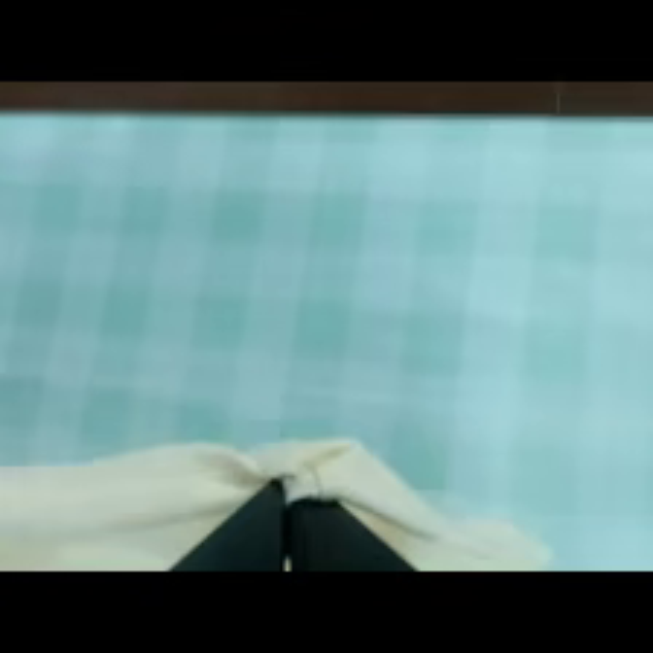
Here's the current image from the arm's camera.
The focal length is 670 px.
1. I'd like the distance from the camera to point (173,325). Report lengths in cm. A rough figure will do. Number only.
52
2. How far away from the viewer does point (292,435) sit (cm)? A rough figure will do. Number only.
48
3. I want to know how far point (543,526) is from the camera. Report lengths in cm. A rough figure will do. Number only.
43
4. Measure point (330,342) to point (173,325), straight line. Report lengths in cm. A rough figure will do. Number only.
12
5. Tell which is farther away: point (599,325) or point (59,193).
point (59,193)
6. please estimate depth for point (552,249)
Report lengths in cm. A rough figure will do. Number only.
46
7. How much distance separates the camera from point (330,342) (cm)? A rough figure will do. Number only.
48
